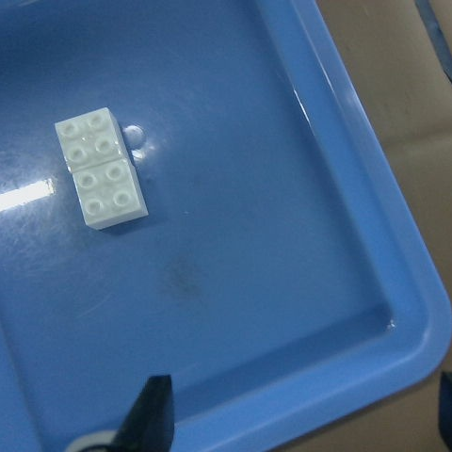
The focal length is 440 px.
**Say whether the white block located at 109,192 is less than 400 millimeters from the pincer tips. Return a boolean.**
True

